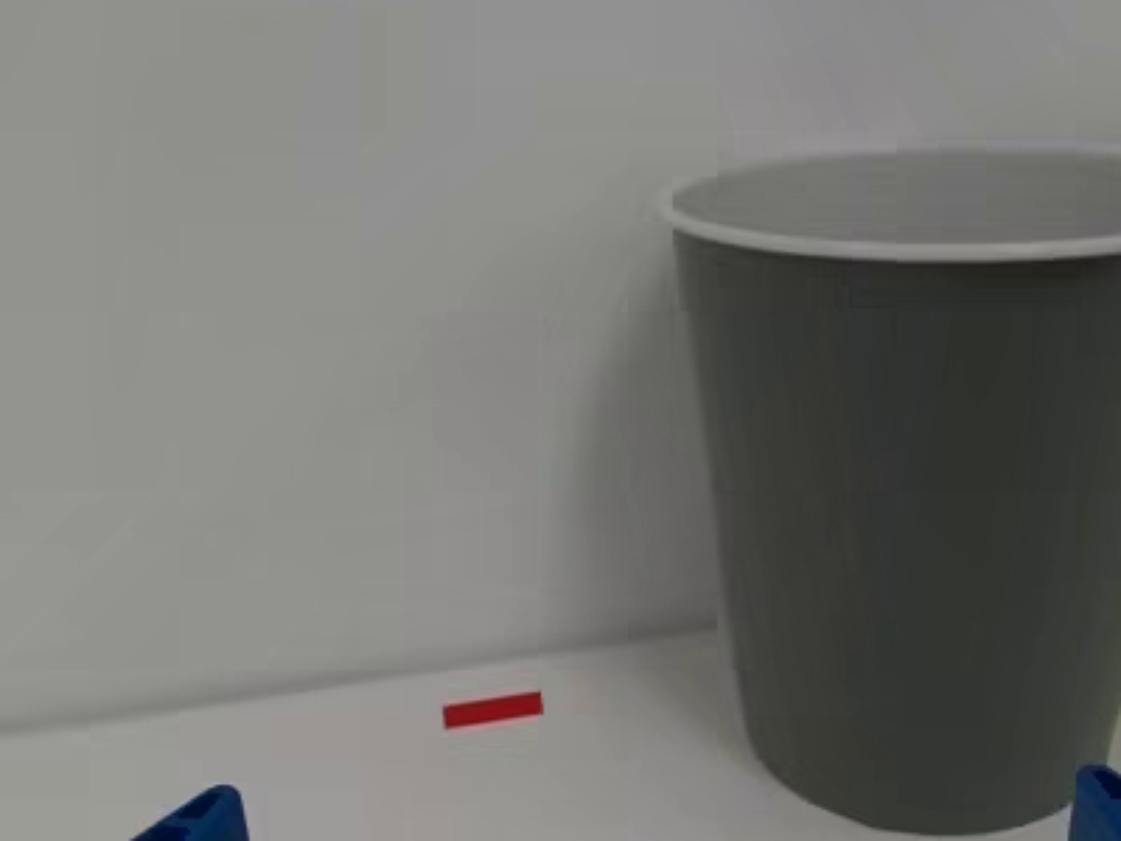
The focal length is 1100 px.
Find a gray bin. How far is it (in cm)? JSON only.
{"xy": [945, 463], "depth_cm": 34.0}
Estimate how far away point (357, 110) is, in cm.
43.3
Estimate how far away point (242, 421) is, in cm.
47.2
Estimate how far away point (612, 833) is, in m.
0.429
